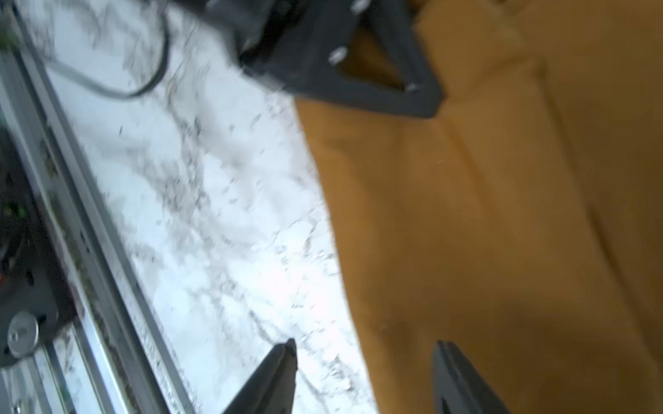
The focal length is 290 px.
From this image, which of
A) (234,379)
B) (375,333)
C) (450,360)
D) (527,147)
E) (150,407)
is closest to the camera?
(450,360)

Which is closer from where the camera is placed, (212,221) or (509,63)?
(509,63)

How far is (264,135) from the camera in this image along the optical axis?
21.3 cm

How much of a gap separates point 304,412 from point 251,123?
185 millimetres

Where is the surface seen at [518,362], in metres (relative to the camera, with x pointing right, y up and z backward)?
(0.089, -0.068, -0.129)

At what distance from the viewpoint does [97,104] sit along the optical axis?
0.888 ft

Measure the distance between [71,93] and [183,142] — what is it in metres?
0.15

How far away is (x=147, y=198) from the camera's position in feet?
0.78

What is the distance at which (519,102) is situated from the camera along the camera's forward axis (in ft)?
0.42

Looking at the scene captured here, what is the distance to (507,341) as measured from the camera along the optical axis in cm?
13.2

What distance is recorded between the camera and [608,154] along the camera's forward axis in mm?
125

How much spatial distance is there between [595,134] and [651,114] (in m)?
0.03

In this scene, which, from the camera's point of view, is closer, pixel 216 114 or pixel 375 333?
pixel 375 333

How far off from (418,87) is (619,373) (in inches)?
5.90

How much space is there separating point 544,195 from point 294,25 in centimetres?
12.8

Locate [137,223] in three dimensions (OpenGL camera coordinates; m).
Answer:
(-0.152, -0.012, -0.241)

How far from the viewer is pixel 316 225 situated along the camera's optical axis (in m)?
0.19

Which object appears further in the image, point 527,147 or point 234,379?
point 234,379

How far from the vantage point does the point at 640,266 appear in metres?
0.12

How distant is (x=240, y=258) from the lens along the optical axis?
206 millimetres

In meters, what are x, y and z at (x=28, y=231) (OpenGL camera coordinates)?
(-0.244, -0.018, -0.254)

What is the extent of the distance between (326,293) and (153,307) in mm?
136

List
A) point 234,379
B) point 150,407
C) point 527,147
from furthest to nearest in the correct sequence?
point 150,407
point 234,379
point 527,147
